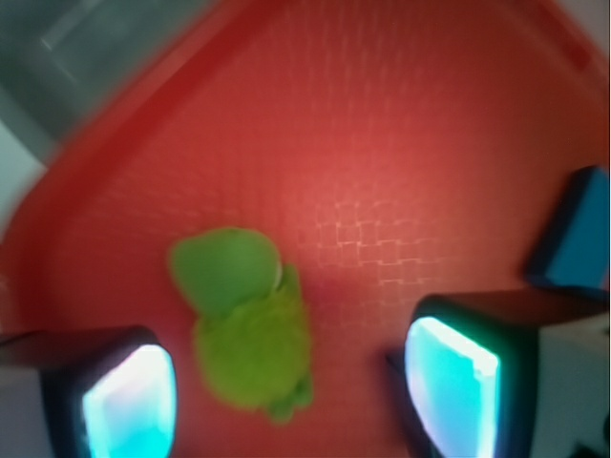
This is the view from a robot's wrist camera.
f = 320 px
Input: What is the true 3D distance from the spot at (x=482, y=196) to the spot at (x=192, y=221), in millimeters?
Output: 118 millimeters
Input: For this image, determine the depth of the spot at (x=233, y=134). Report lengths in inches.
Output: 4.9 inches
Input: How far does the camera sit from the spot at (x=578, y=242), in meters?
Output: 0.114 meters
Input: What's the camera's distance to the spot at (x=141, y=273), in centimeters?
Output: 12.1 centimeters
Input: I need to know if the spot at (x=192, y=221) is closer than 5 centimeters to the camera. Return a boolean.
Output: false
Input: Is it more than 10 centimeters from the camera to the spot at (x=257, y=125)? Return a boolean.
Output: true
